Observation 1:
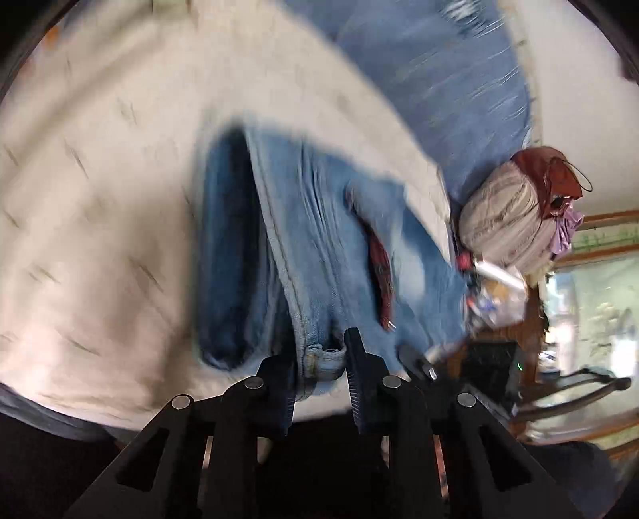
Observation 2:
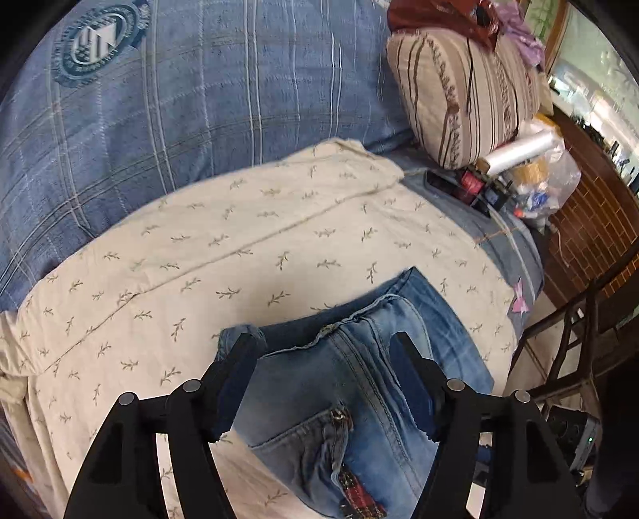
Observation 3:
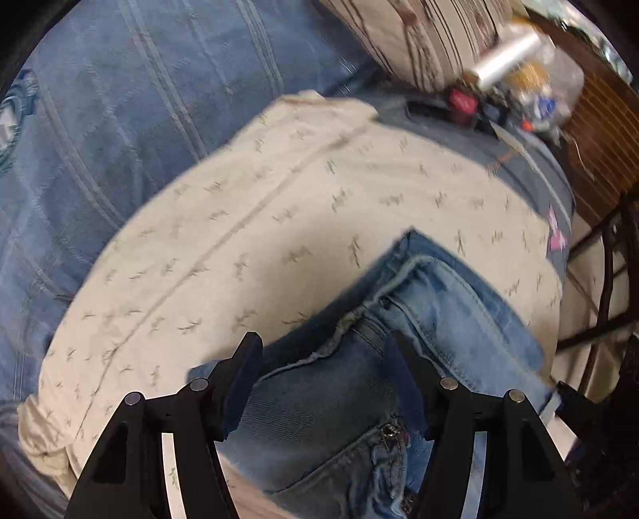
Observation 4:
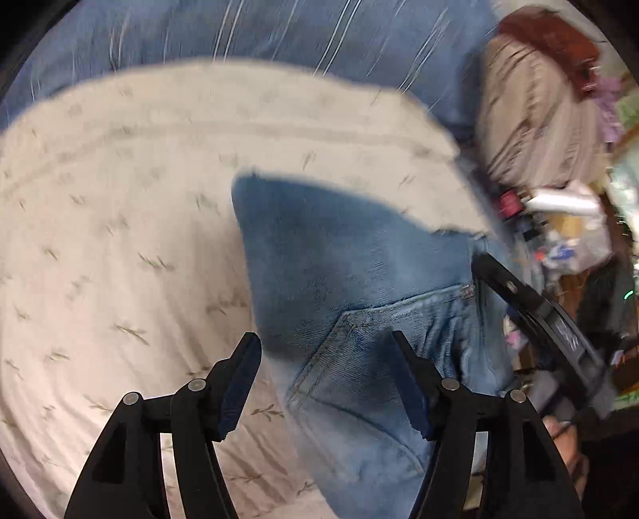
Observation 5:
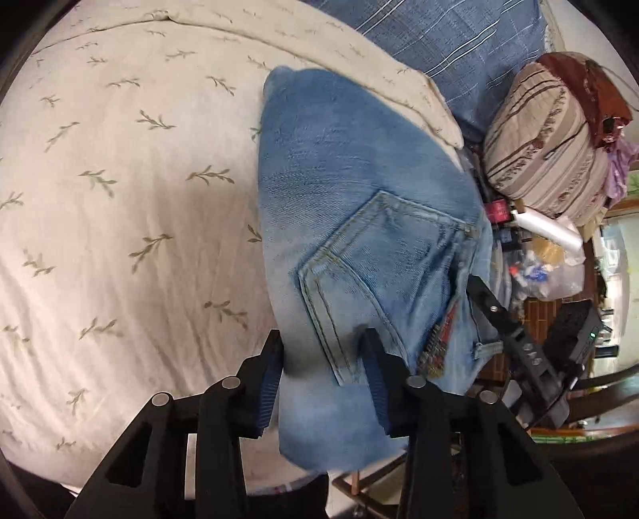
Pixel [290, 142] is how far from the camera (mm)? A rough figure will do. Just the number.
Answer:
119
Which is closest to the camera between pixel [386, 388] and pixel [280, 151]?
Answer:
pixel [386, 388]
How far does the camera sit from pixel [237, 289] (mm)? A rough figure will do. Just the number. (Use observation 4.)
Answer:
160
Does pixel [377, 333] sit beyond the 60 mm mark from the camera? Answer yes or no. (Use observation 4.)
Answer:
Yes.
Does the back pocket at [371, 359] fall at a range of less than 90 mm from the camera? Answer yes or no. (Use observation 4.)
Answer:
No.
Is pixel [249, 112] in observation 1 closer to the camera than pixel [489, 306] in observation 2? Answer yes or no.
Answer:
Yes.
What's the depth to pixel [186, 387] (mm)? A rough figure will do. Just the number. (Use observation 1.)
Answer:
132
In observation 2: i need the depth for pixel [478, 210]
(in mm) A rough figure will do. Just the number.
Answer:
436
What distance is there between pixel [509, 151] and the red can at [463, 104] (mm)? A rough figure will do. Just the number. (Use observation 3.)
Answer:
131
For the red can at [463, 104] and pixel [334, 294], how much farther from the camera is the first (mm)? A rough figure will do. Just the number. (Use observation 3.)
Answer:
124
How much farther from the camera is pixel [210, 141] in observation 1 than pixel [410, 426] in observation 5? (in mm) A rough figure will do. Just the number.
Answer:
107
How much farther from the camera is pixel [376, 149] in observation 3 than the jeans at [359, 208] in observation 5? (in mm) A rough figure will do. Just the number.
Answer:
165
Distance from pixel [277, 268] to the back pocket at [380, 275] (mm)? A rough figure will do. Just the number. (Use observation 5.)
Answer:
51
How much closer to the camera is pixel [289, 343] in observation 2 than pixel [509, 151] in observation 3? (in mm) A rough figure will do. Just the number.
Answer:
71
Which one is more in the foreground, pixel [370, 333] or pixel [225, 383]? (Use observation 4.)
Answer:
pixel [225, 383]
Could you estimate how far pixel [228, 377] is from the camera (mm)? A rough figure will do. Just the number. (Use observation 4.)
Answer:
77
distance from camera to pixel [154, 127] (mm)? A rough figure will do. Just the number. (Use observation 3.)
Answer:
265
